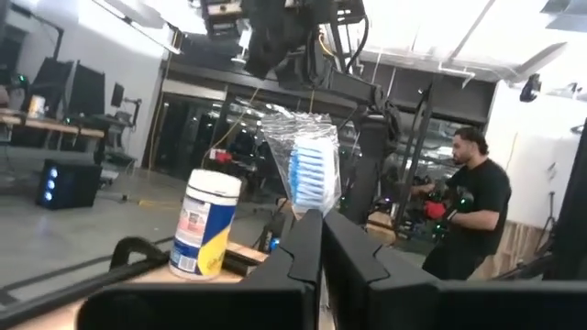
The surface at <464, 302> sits 0.04 m from the camera.
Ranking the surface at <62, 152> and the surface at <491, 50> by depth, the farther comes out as the surface at <491, 50>.
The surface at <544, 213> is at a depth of 4.03 m.
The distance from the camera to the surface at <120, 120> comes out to 4.12 m.
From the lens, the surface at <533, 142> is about 4.09 m away.
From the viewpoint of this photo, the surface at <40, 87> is 3.19 m away.
